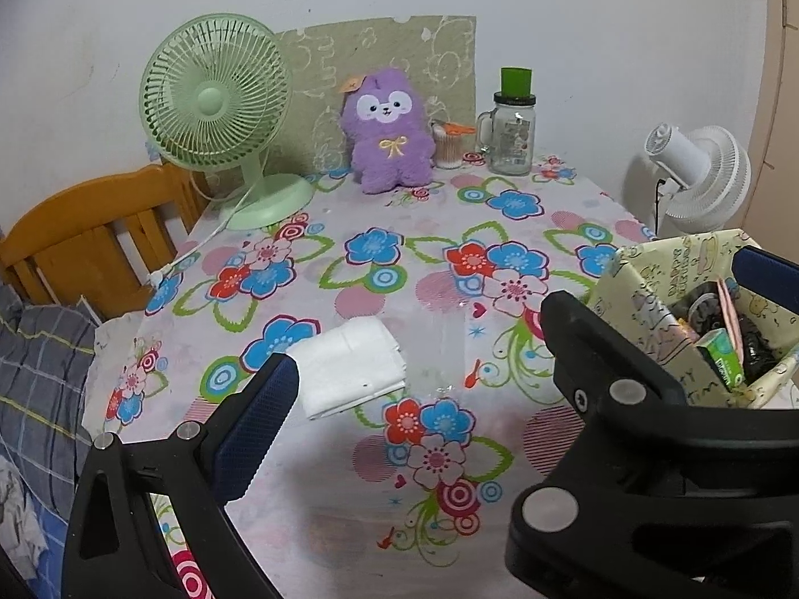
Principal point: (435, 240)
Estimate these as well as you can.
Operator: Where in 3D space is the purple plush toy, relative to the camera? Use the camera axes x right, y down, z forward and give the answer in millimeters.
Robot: (-86, -197, 529)
